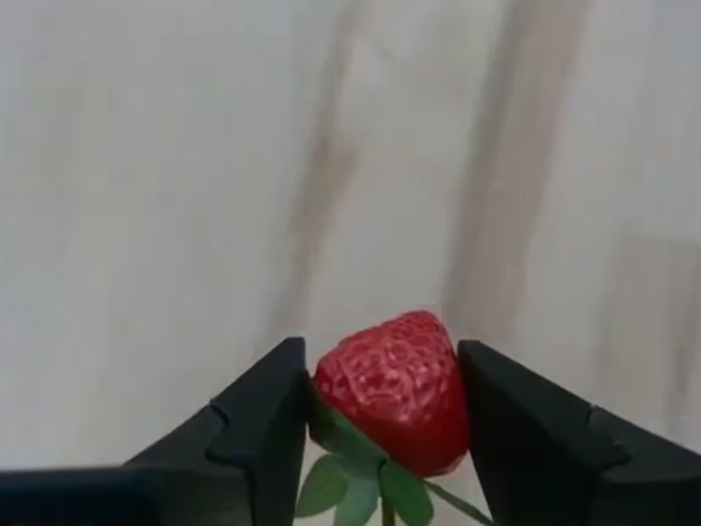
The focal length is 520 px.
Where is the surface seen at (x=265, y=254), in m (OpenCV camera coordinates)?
(-0.026, -0.003, 0.157)

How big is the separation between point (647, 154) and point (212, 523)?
0.167 m

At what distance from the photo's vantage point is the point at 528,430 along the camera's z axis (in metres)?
0.073

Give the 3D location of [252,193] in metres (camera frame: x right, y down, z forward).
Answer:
(-0.030, -0.021, 0.160)

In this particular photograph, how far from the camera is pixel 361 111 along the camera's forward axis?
0.163 m

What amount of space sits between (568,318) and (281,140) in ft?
0.337

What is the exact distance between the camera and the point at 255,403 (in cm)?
7.4

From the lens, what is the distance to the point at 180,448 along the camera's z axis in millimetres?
62

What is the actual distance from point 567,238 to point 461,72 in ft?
0.201

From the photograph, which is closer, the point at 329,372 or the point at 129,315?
the point at 329,372

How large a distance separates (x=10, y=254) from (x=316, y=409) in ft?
0.397

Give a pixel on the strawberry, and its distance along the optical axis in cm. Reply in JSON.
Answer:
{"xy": [390, 390], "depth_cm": 8.7}

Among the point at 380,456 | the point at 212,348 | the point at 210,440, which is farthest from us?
the point at 212,348

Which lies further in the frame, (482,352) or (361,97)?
(361,97)

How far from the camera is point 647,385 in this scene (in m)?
0.153

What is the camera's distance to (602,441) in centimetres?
6.3

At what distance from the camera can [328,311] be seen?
0.155 metres

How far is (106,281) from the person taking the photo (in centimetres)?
15.6
